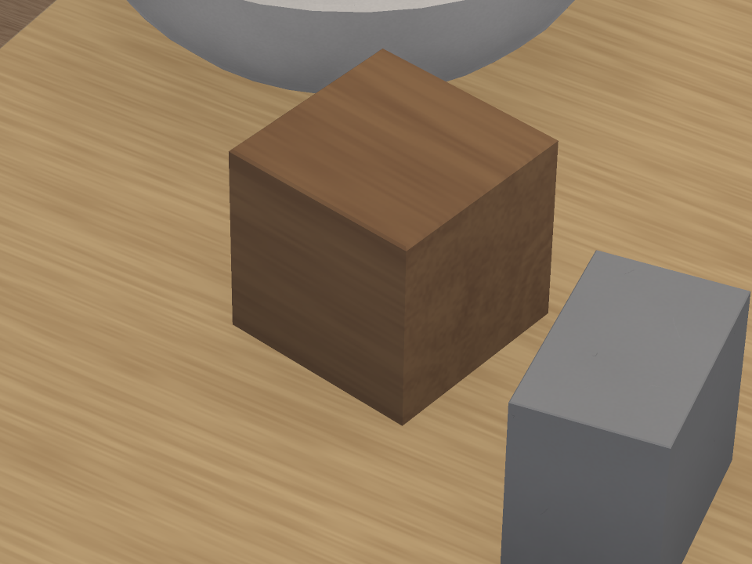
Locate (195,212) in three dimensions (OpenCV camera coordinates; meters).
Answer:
(-0.046, -0.018, 0.834)

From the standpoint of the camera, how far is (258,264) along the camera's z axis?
780 millimetres

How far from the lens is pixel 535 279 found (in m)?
0.792

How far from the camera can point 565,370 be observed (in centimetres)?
71.1

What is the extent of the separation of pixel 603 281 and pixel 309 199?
7.1cm

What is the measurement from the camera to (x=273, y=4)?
2.654 feet

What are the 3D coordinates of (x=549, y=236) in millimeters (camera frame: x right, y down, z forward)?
(42, -11, 788)

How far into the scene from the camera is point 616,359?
0.714 metres

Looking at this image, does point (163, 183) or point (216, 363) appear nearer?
point (216, 363)

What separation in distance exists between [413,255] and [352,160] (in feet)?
0.109

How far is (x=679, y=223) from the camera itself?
32.80 inches

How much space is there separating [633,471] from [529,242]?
96 millimetres

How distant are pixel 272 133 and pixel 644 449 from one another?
0.130 m

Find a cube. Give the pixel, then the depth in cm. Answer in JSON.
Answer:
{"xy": [392, 233], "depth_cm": 74.2}

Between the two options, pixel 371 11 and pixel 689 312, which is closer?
pixel 689 312

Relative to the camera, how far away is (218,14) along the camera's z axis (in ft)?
2.683

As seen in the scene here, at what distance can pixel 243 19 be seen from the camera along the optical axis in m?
0.816

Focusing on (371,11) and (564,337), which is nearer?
(564,337)
